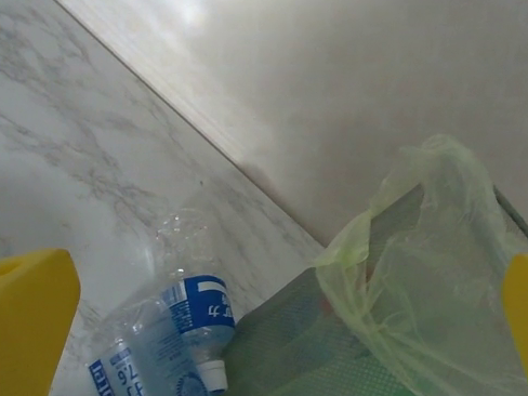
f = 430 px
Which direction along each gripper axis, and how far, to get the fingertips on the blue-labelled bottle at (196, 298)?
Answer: Left 79 millimeters, down 217 millimeters and forward 175 millimeters.
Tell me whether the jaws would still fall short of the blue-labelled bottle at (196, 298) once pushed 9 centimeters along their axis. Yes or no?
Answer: Yes.
